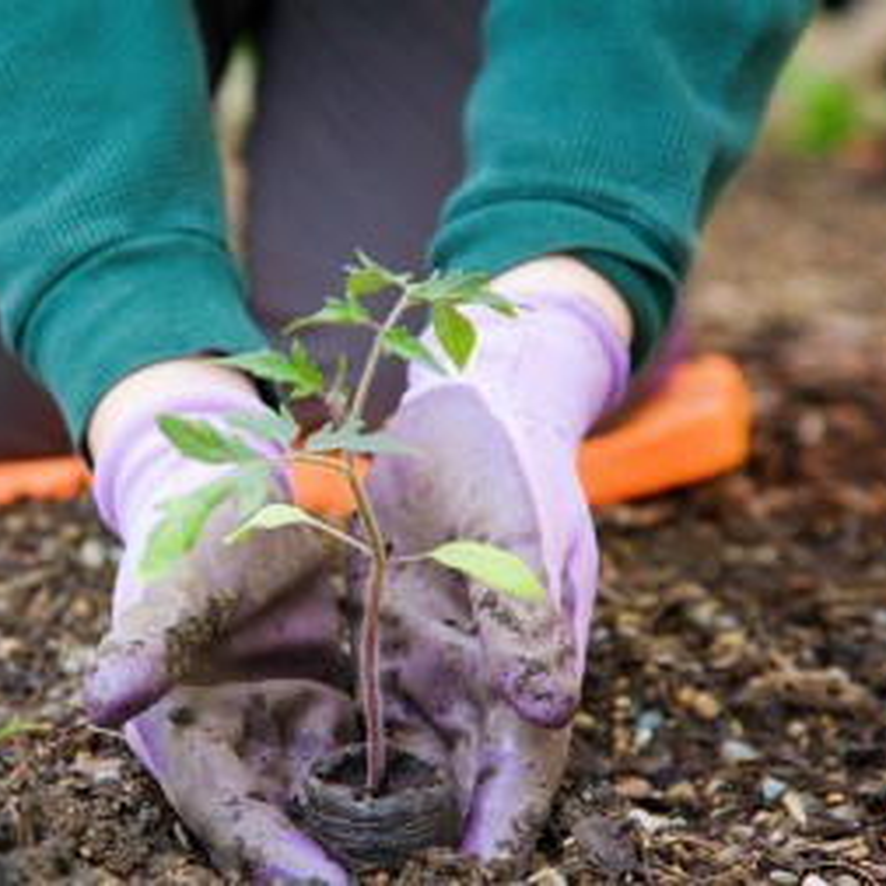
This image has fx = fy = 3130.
the plant stem at <376, 579> size along longest axis: 16 centimeters
the glove cuff at <541, 358> size along longest axis: 8 centimeters
depth reading for the purple gardening glove at <516, 506>: 106 centimeters
the plant stem at <376, 579> camera range: 100 centimeters
the black plastic pot physical width: 5 centimeters
